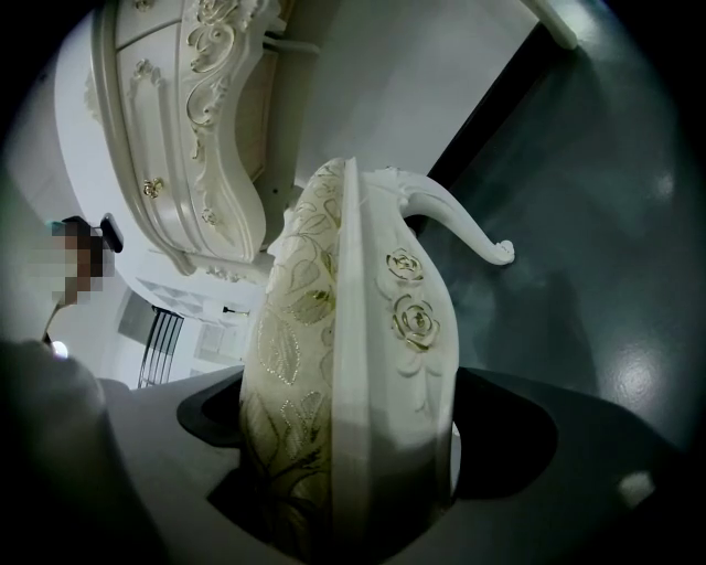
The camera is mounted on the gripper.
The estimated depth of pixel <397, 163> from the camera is 46.3 centimeters.
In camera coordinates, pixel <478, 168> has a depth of 38.6 centimeters.
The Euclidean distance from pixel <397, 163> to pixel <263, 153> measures 40.6 centimeters.
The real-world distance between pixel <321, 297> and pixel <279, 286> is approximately 2.2 centimeters.
